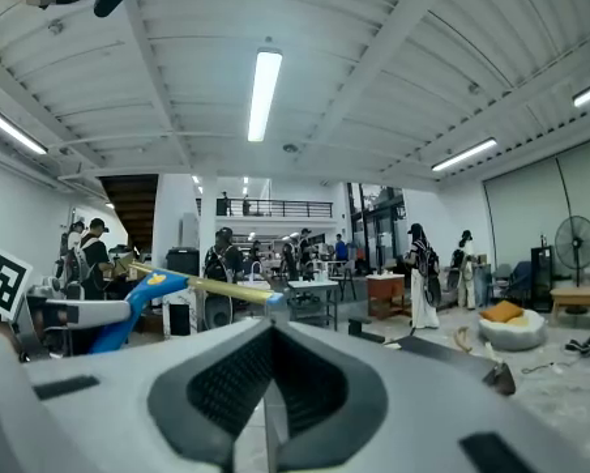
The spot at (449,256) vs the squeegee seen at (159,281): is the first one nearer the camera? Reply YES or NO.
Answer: NO
